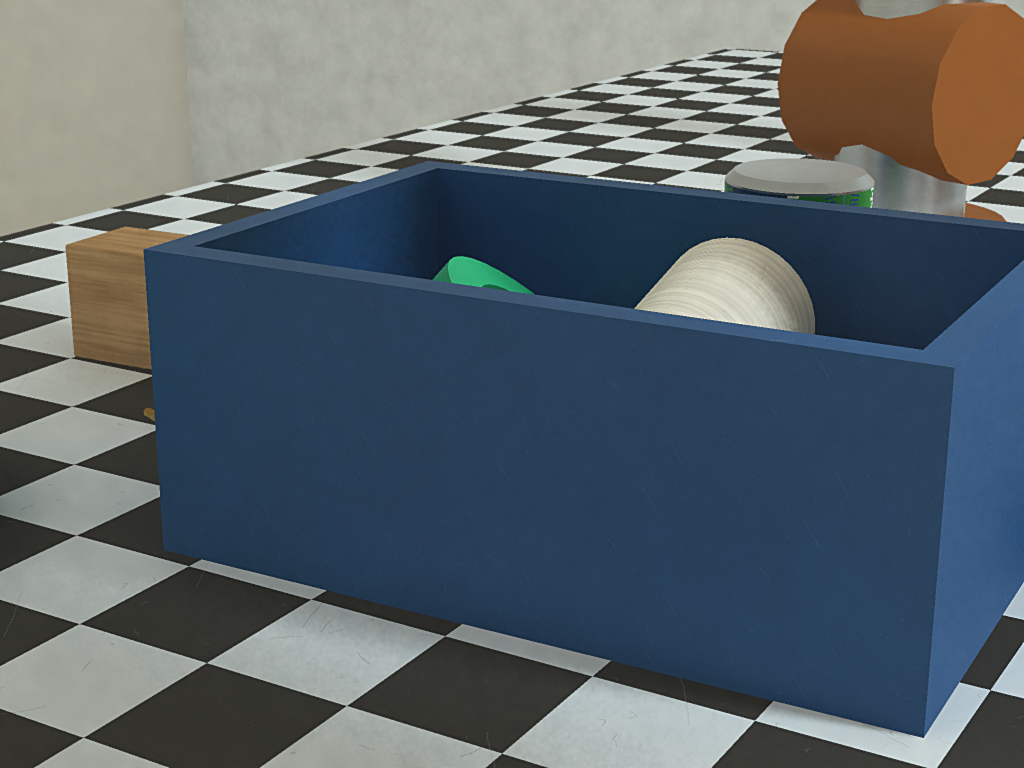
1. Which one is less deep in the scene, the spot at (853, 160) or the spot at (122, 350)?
spot at (122, 350)
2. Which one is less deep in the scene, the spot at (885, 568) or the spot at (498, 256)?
spot at (885, 568)
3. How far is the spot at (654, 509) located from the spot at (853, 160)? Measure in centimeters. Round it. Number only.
55
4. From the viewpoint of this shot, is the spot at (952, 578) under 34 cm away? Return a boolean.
false
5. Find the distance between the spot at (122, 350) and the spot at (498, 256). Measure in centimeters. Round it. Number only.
23
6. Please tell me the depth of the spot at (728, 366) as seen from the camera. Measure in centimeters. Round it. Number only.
53
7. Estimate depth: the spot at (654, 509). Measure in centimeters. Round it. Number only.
56
